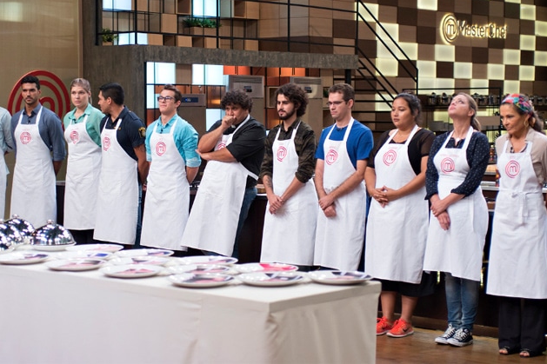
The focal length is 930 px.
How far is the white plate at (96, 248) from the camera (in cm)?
402.7
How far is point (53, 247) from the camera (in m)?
3.93
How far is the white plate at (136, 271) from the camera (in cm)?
328.5
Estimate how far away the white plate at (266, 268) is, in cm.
340.9
